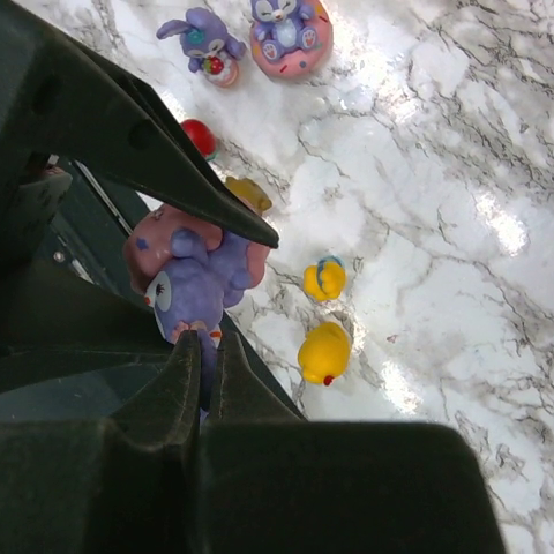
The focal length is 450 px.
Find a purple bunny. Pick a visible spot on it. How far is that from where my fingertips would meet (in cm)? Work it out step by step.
Where the fingertips would meet: at (214, 339), depth ≈ 14.9 cm
Purple bunny: at (282, 29), depth ≈ 33.4 cm
Forward = object depth - fingertip depth = 33.4 - 14.9 = 18.5 cm
Right of the fingertips ≈ 4.3 cm
Down from the fingertips ≈ -20.5 cm
Straight-line distance = √(forward² + right² + down²) = √(18.5² + 4.3² + (-20.5)²) = 27.9 cm
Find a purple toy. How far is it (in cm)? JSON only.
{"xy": [212, 51], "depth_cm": 34.6}
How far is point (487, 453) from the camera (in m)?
0.37
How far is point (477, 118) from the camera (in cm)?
32.9
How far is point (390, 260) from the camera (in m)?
0.37
